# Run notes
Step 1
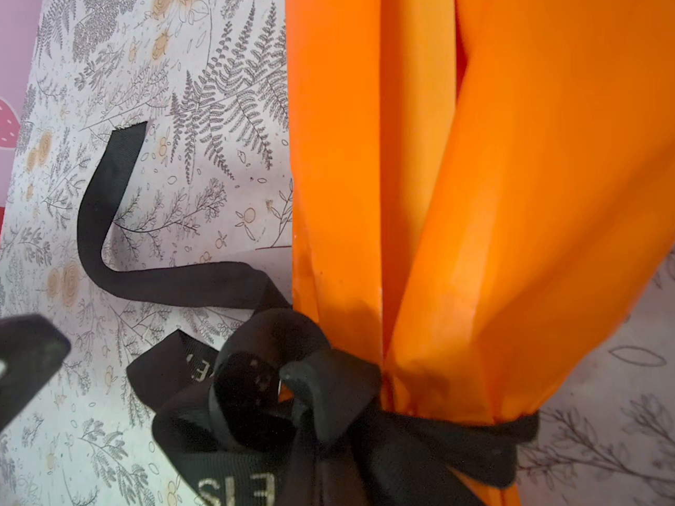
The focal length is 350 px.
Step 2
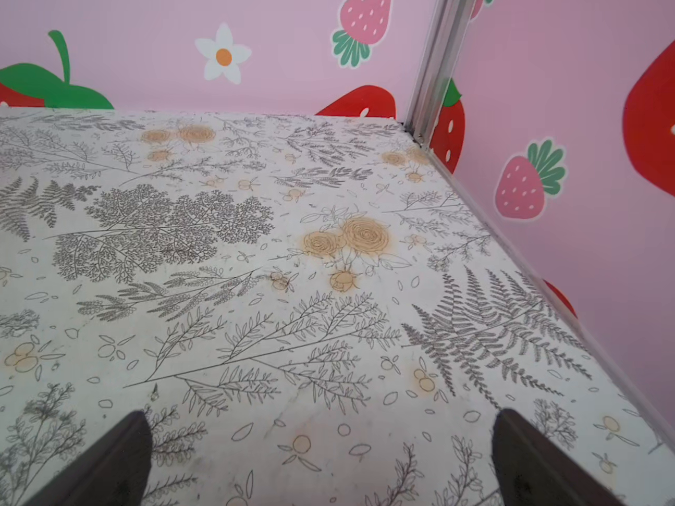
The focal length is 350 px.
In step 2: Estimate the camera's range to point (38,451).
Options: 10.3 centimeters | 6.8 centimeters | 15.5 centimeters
15.5 centimeters
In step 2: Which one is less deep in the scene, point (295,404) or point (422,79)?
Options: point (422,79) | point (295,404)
point (295,404)
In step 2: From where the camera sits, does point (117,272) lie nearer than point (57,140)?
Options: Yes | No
Yes
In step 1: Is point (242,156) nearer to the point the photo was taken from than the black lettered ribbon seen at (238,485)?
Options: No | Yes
No
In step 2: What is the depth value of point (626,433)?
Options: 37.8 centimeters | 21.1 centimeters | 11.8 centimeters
21.1 centimeters
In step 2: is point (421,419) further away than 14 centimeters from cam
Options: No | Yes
Yes
